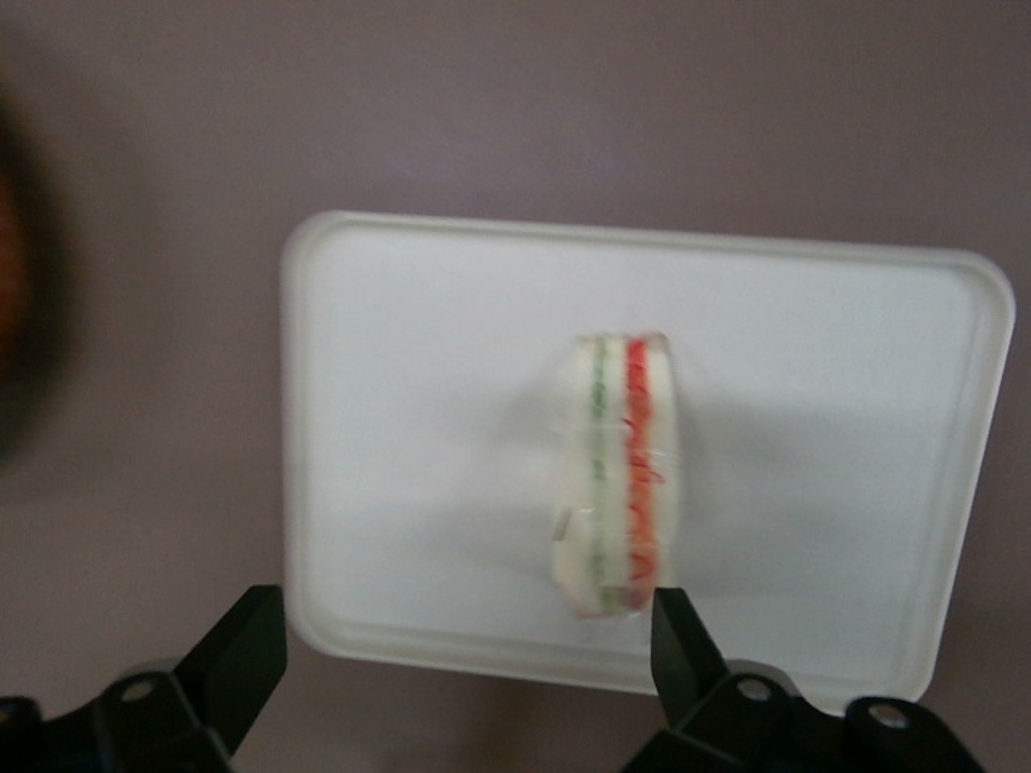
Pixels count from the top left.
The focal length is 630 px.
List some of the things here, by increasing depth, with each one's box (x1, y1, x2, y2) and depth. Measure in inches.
1. wrapped sandwich: [553, 333, 680, 617], 11.6 in
2. white plastic tray: [284, 213, 1013, 710], 13.1 in

